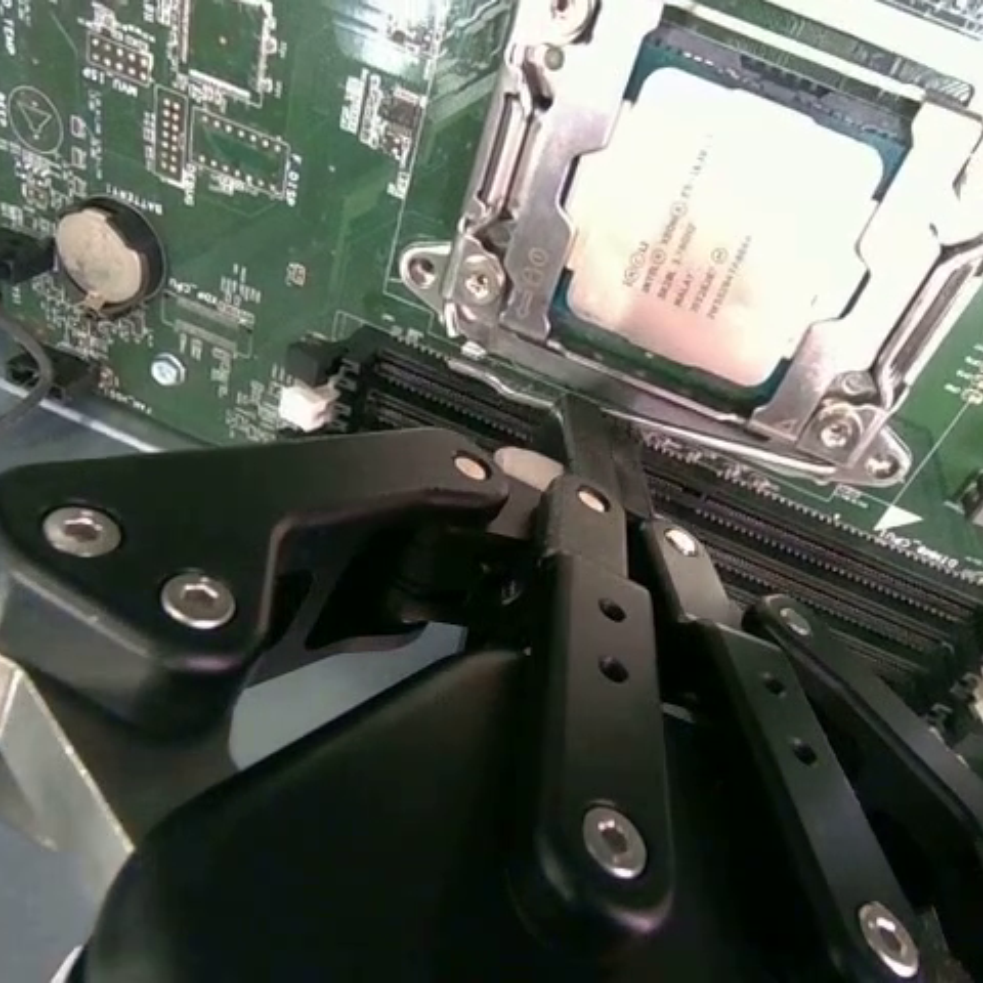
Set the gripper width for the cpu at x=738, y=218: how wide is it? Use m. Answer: Approx. 0.05m
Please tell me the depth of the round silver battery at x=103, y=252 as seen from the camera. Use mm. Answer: Approx. 166mm
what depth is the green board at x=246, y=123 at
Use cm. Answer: Approx. 15cm
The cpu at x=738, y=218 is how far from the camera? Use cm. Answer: Approx. 13cm
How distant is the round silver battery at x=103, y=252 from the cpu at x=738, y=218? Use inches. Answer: Approx. 5in
